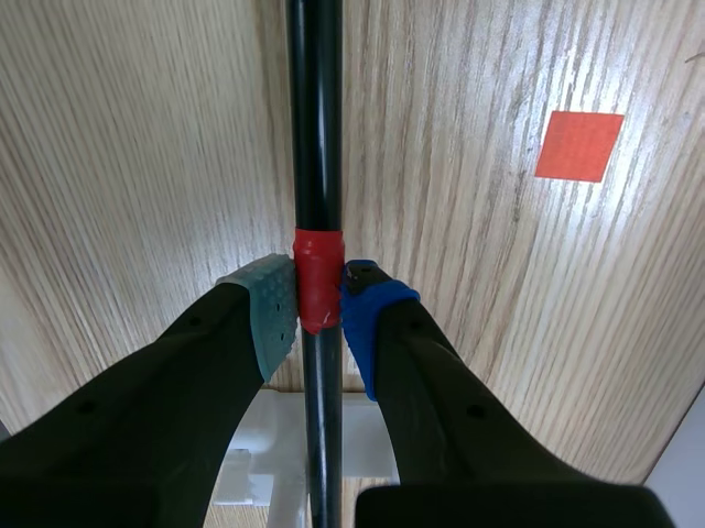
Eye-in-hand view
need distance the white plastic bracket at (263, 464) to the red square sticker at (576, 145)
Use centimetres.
About 14.1cm
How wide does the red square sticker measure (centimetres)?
About 1.9cm
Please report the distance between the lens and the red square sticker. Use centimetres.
About 11.6cm
